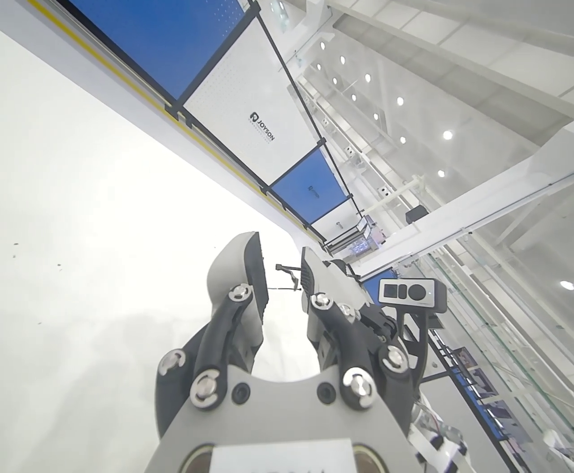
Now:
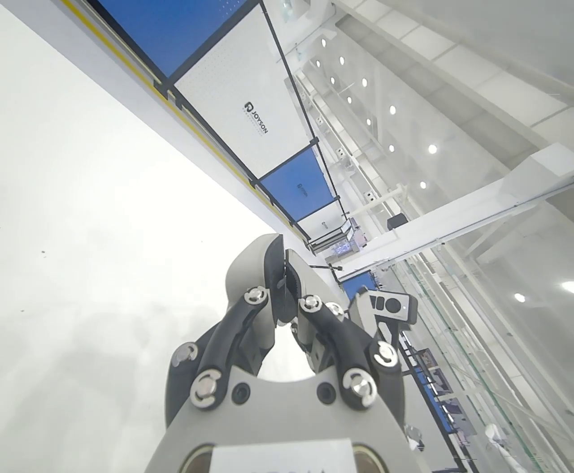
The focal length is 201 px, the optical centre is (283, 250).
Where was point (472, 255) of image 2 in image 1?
[505, 242]
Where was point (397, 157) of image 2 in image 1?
[410, 148]
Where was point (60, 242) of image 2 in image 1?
[73, 255]
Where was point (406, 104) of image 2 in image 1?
[414, 93]
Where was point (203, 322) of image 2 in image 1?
hidden
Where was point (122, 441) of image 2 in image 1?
[140, 456]
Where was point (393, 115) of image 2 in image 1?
[401, 106]
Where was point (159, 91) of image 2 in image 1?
[170, 113]
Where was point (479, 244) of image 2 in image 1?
[510, 231]
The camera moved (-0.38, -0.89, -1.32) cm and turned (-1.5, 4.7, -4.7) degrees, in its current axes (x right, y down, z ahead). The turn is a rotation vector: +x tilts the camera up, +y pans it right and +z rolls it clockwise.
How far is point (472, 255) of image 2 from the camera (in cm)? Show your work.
Match in image 1: (505, 242)
Lens distortion: small
Without the rotation = (505, 242) rotated by (1.5, -4.7, 4.7) degrees = (472, 254)
Parallax in y = 254 - 255 = -1 px, too small to triangulate
Estimated depth ~ 368.3 cm
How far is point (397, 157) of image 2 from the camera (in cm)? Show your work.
Match in image 1: (410, 148)
Lens distortion: small
Without the rotation = (410, 148) rotated by (1.5, -4.7, 4.7) degrees = (397, 156)
Parallax in y = 156 - 157 = -1 px, too small to triangulate
Estimated depth ~ 429.1 cm
